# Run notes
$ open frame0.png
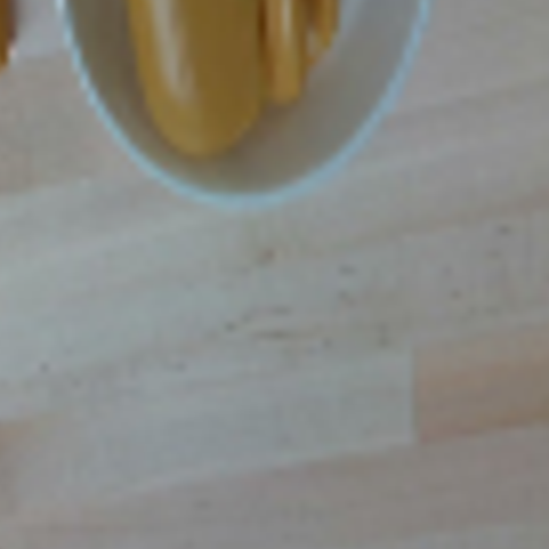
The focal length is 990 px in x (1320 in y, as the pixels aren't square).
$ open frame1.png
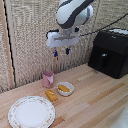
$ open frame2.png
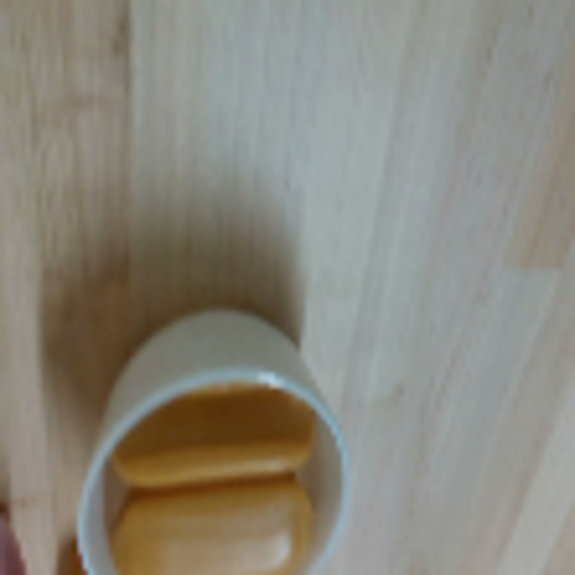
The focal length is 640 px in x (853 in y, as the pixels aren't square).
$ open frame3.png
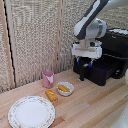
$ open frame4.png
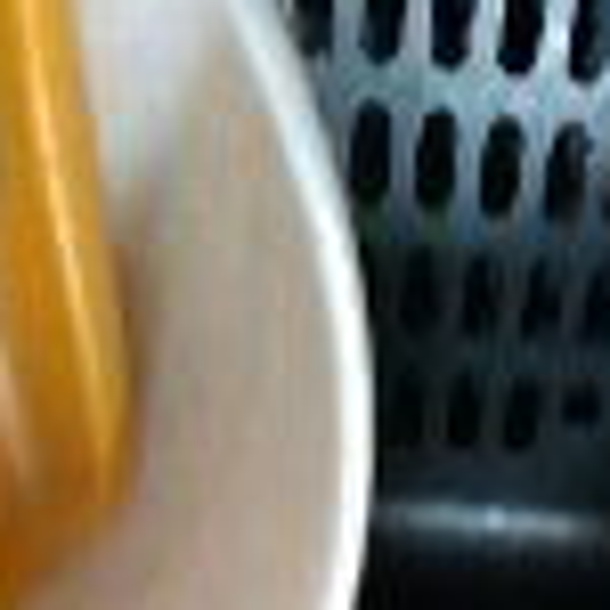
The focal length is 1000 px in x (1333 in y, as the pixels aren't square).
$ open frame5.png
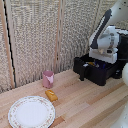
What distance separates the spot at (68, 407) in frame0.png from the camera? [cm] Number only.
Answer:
38.0
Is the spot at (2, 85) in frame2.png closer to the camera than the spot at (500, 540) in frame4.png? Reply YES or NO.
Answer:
YES
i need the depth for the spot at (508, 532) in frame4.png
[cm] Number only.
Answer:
27.9
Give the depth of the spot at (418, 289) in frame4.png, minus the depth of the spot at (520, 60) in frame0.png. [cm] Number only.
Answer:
-9.3
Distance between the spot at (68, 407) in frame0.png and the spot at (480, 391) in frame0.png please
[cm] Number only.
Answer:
15.9
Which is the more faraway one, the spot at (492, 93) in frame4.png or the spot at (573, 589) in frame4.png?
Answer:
spot at (573, 589) in frame4.png
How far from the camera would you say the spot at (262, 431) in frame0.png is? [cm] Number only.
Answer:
39.2
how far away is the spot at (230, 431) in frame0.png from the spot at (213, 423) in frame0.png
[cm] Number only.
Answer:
0.7
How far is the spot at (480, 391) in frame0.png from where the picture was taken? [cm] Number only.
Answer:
39.5
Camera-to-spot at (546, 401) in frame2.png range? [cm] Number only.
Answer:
33.3
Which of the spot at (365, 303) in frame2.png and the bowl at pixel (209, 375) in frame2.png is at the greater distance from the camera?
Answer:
spot at (365, 303) in frame2.png
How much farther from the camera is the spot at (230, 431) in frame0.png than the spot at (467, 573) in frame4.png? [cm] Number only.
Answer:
11.3
